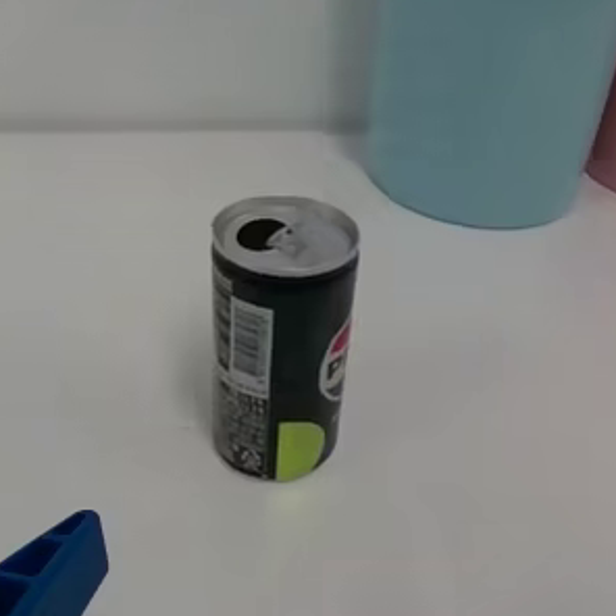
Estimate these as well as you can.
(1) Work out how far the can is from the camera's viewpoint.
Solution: 287 millimetres
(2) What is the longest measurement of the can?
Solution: 113 millimetres
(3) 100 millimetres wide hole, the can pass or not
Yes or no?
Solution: Yes
